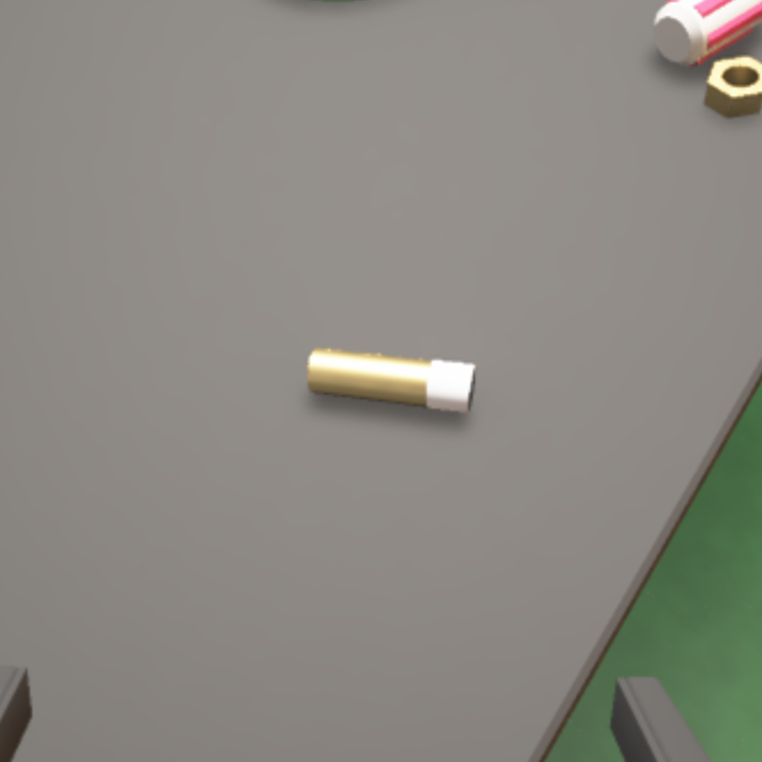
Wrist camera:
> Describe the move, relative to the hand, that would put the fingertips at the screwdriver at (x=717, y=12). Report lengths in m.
0.141 m to the right / 0.118 m up / 0.229 m forward
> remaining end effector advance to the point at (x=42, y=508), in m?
roughly 0.129 m
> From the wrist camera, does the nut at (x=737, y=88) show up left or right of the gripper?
right
